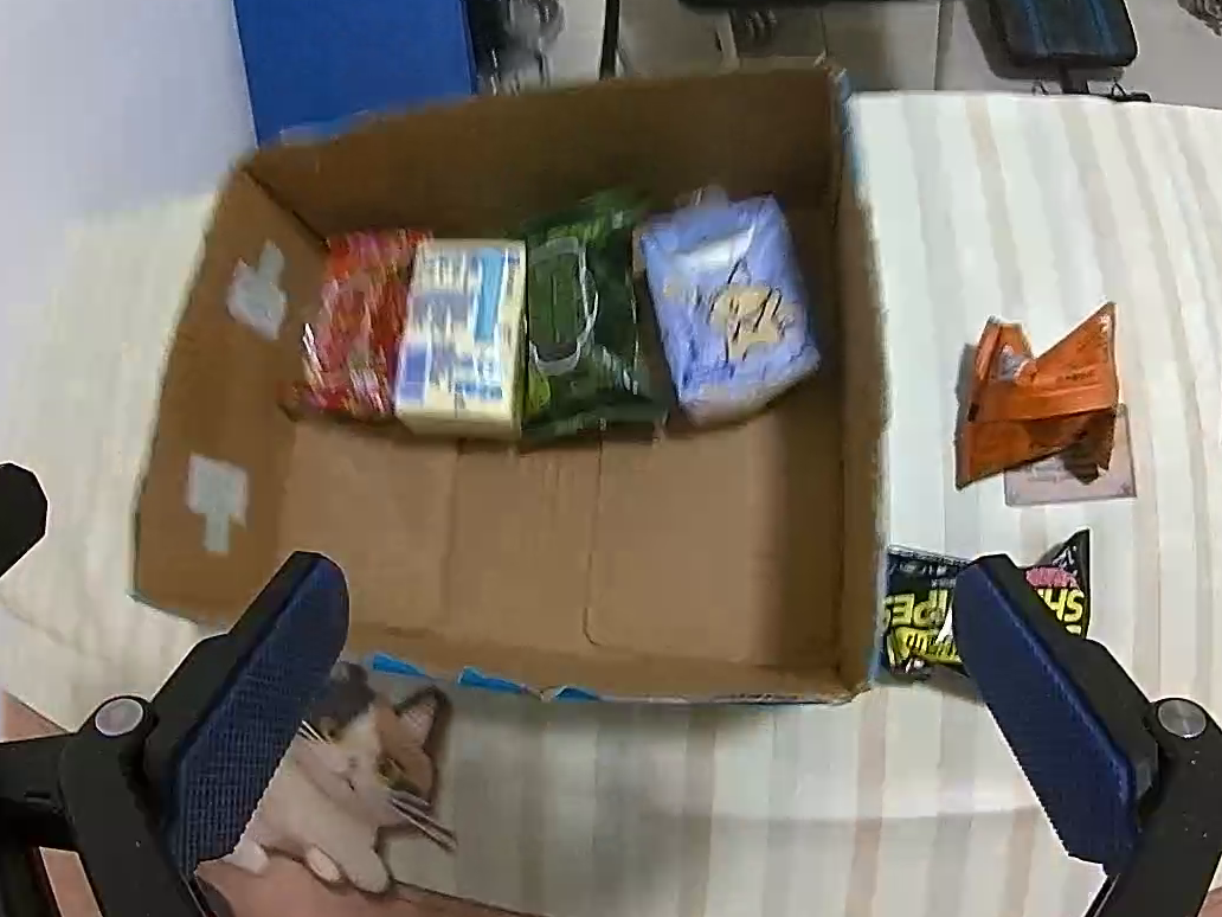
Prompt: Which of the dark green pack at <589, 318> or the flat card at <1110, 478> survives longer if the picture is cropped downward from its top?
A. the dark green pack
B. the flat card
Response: B. the flat card

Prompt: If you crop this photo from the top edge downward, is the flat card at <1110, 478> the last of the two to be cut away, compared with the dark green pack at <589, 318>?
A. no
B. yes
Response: B. yes

